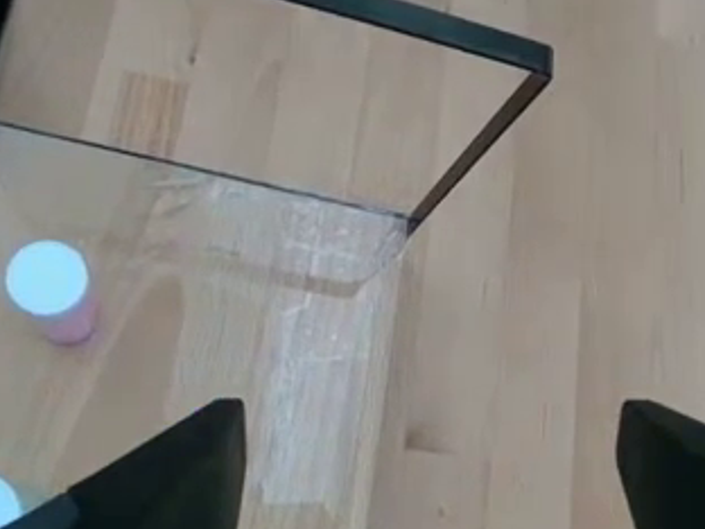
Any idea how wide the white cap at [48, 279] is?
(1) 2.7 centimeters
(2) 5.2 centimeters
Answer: (1)
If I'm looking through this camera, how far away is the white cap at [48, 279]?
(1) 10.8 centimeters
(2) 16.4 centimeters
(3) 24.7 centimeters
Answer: (3)
